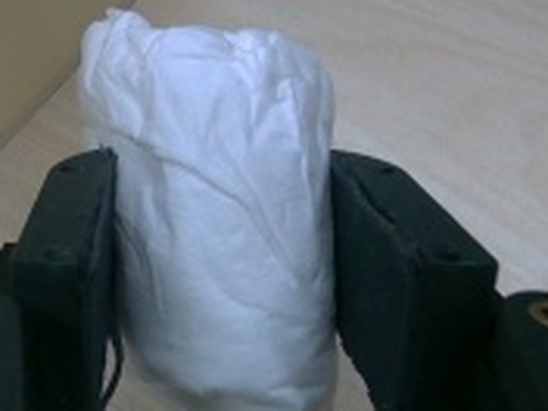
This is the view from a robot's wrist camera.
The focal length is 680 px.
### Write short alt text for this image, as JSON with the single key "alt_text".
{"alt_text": "A wrinkled white bundle between two dark gripper fingers above a pale wood-look surface"}

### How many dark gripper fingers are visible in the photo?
Two

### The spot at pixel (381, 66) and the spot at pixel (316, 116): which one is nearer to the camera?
Between the spot at pixel (316, 116) and the spot at pixel (381, 66), the nearer to the camera turns out to be the spot at pixel (316, 116).

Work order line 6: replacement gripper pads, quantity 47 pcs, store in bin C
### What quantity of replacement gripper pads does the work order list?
47 pcs

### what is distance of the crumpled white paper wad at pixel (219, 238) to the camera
The crumpled white paper wad at pixel (219, 238) appears at a camera distance of 91 millimetres.

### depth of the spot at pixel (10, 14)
The camera sees the spot at pixel (10, 14) at a depth of 140 millimetres.

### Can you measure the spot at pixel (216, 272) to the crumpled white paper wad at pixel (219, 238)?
Taking depth into account, the spot at pixel (216, 272) and the crumpled white paper wad at pixel (219, 238) are 5 millimetres apart.

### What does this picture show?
A wrinkled, soft-looking white bundle sits between the two dark jaws of a gripper, with a pale wood-look surface behind it.

